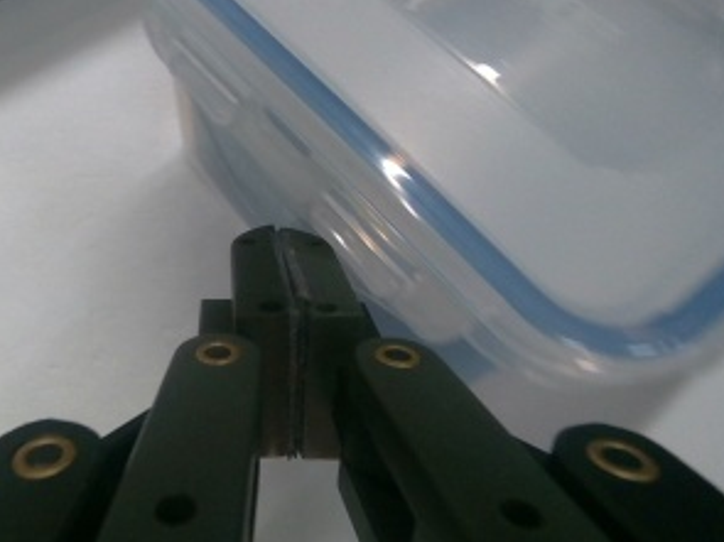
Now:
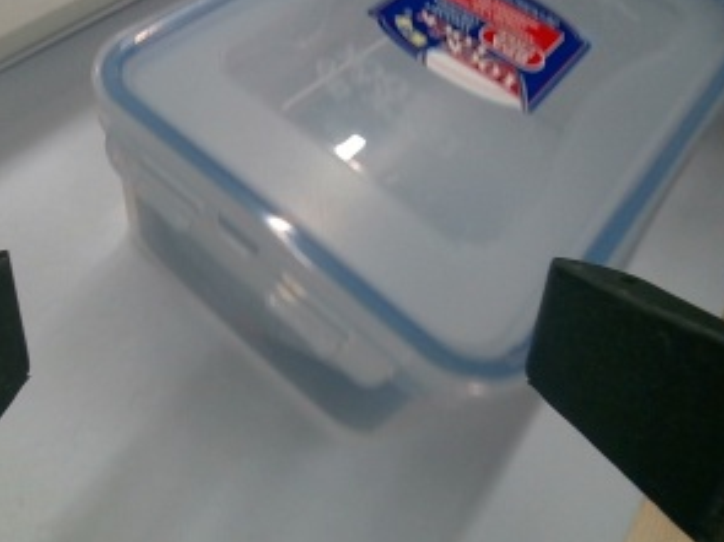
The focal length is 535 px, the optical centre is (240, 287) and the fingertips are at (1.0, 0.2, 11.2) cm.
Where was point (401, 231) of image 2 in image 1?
[521, 151]
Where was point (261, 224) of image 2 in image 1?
[320, 119]
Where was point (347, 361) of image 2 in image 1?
[409, 307]
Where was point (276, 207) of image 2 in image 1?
[346, 100]
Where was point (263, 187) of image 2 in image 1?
[335, 75]
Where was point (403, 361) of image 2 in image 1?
[486, 314]
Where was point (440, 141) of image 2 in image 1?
[612, 46]
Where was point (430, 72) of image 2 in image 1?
out of view
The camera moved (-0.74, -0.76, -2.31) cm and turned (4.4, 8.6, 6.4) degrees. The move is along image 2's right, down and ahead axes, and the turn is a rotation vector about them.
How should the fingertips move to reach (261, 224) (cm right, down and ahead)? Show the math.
Match in image 1: (320, 119)
Lens distortion: small
Corrected for the turn = (320, 119) rotated by (-4.4, -8.6, -6.4) degrees = (222, 161)
Disparity in y = 161 - 224 = -63 px
Pixels from centre = 161 - 287 = -126 px
Depth = (focal length × move down - pixels from centre × move ahead) / disparity = (535 × (-0.76) - (-126) × (-2.31)) / (-63) = (-406.6 - 291.06) / (-63) = -697.66 / (-63) = 11.1 cm
Right of the camera = (x - centre x) × depth / focal length = (261 - 240) × 11.1 / 535 = 0.4 cm
Down from the camera = (y - centre y) × depth / focal length = (224 - 287) × 11.1 / 535 = -1.3 cm
From the fingertips = (right, down, depth) - fingertips = (0.4, -1.3, 11.1) - (1.0, 0.2, 11.2) = (-0.6, -1.5, -0.1) cm
Would closing now pinch that exact spot? maybe
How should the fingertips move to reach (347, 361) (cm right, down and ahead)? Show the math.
Match in image 1: (409, 307)
Lens distortion: small
Corrected for the turn = (409, 307) rotated by (-4.4, -8.6, -6.4) degrees = (328, 333)
Disparity in y = 333 - 361 = -28 px
Pixels from centre = 333 - 287 = 46 px
Depth = (focal length × move down - pixels from centre × move ahead) / disparity = (535 × (-0.76) - 46 × (-2.31)) / (-28) = (-406.6 - (-106.26)) / (-28) = -300.34 / (-28) = 10.7 cm
Right of the camera = (x - centre x) × depth / focal length = (347 - 240) × 10.7 / 535 = 2.1 cm
Down from the camera = (y - centre y) × depth / focal length = (361 - 287) × 10.7 / 535 = 1.5 cm
From the fingertips = (right, down, depth) - fingertips = (2.1, 1.5, 10.7) - (1.0, 0.2, 11.2) = (1.1, 1.3, -0.5) cm
Would closing now pinch that exact spot? maybe
